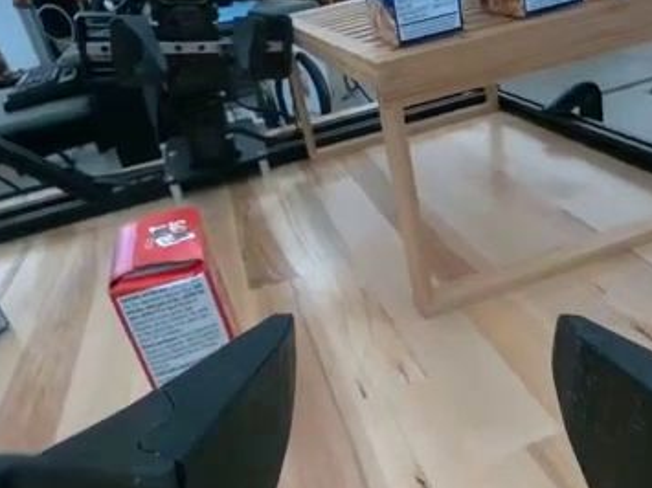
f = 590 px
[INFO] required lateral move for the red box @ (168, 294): left
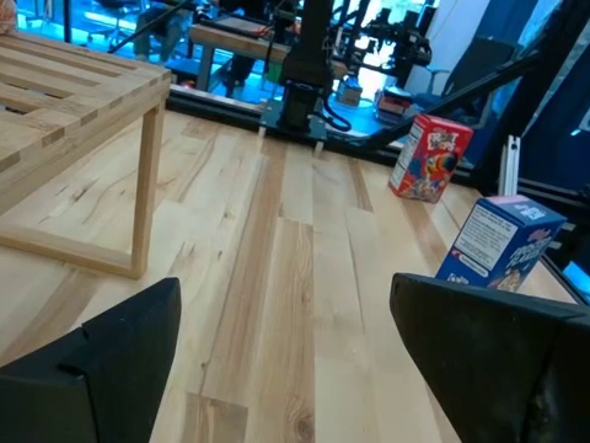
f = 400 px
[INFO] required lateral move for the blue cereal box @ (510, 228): right
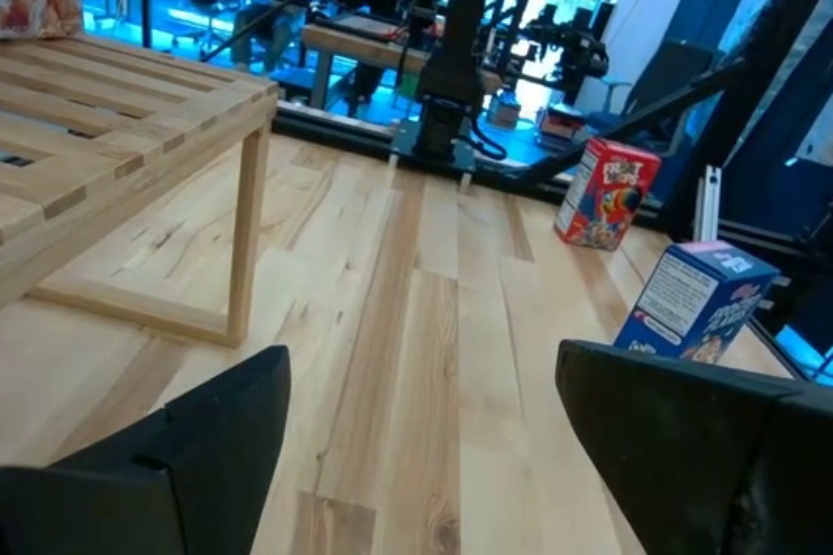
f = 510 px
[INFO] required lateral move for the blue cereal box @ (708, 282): right
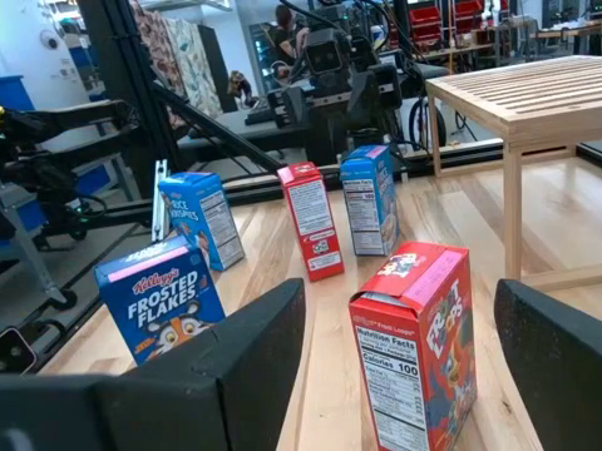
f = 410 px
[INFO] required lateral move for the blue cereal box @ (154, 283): left
